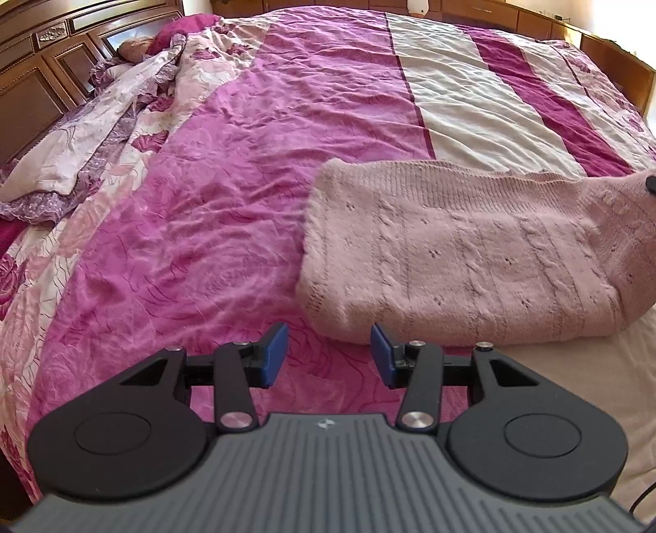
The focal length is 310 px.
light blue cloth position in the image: light blue cloth not found
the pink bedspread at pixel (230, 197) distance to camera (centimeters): 34.6
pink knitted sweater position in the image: (463, 254)
